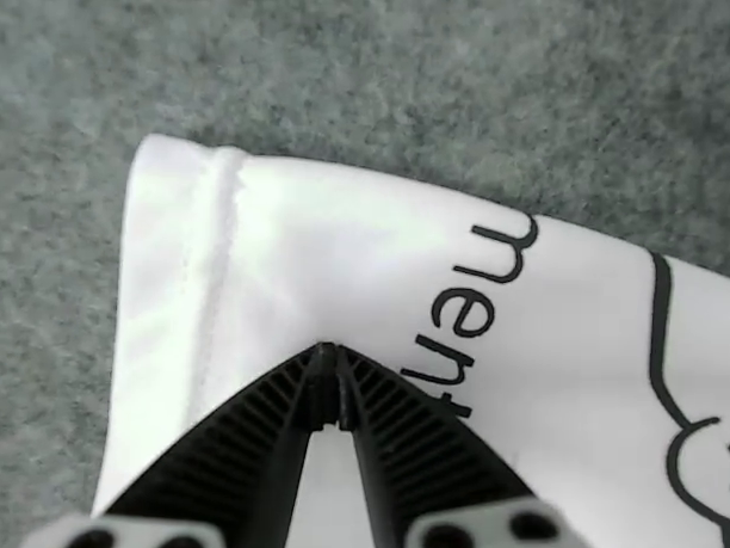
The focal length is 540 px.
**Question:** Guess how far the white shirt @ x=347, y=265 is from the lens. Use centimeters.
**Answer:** ~10.7 centimetres

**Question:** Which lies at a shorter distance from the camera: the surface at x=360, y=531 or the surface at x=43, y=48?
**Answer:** the surface at x=43, y=48

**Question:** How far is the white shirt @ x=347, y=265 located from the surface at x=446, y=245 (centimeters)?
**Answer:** ~2.0 centimetres

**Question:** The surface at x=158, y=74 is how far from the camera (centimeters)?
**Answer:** ~10.1 centimetres

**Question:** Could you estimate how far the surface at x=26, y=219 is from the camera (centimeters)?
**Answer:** ~10.8 centimetres

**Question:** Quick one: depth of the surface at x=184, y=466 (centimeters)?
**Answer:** ~8.9 centimetres

